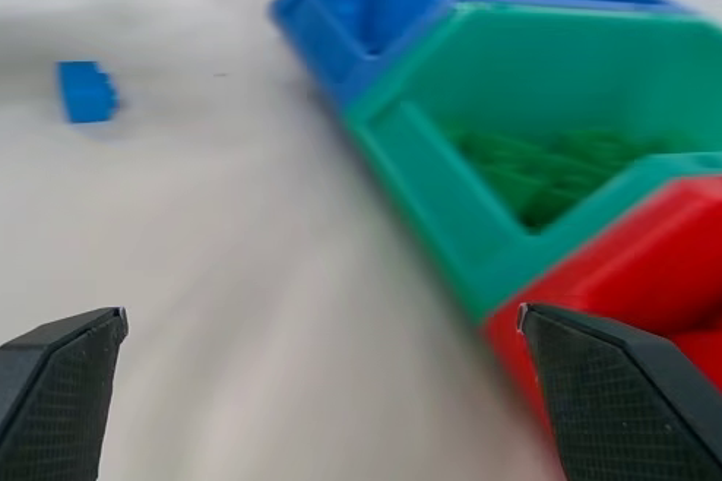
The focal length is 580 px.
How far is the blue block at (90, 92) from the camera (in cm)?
24.9
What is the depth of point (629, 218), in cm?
15.7
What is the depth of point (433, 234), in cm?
20.4
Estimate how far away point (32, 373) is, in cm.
6.9
